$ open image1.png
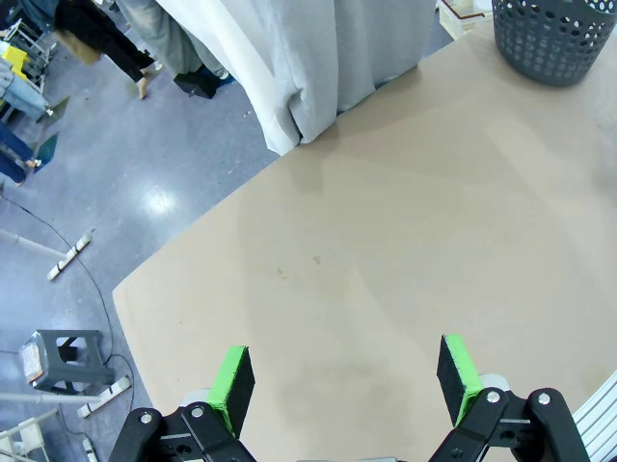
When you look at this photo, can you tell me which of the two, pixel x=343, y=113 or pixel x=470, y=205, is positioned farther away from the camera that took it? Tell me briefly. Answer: I think pixel x=343, y=113.
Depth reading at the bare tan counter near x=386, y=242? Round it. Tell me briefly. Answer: The camera is 48 cm from the bare tan counter near x=386, y=242.
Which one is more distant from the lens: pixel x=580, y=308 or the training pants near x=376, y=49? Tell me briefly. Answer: That would be the training pants near x=376, y=49.
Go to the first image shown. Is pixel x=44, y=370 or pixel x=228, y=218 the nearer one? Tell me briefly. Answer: Pretty sure it's pixel x=228, y=218.
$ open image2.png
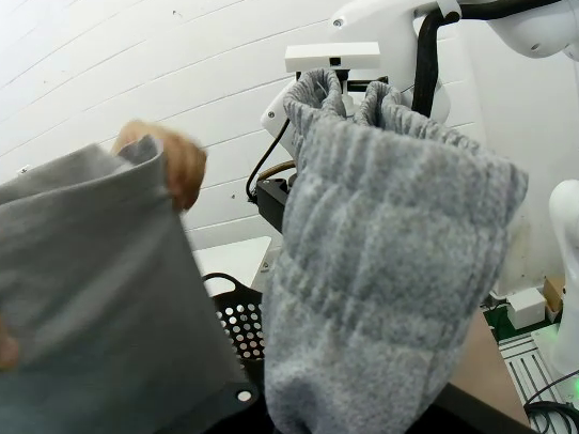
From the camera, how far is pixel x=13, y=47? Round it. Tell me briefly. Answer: Its depth is about 166 cm.
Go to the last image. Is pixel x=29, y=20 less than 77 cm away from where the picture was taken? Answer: No
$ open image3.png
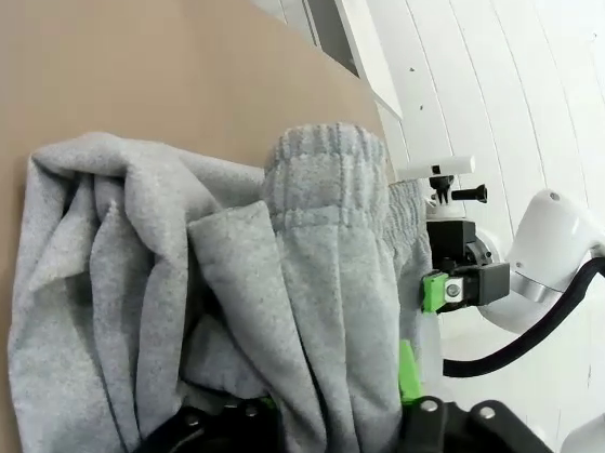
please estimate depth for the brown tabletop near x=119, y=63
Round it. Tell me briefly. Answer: 13 cm.
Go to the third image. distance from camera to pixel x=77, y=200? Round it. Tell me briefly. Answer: Approximately 10 cm.
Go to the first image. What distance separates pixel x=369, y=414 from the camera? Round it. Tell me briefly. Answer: It's about 42 cm away.
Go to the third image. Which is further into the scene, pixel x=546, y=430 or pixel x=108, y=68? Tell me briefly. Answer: Pixel x=546, y=430 is further.
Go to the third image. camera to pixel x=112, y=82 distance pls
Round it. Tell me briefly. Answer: 13 cm or so.
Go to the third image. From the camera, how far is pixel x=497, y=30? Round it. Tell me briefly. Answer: 140 cm.
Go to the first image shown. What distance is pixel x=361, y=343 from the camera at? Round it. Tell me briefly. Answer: 45 cm, roughly.
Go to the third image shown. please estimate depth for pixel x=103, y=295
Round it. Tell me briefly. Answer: The camera is 10 cm from pixel x=103, y=295.
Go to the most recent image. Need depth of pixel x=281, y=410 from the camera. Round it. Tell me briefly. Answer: Depth: 9 cm.
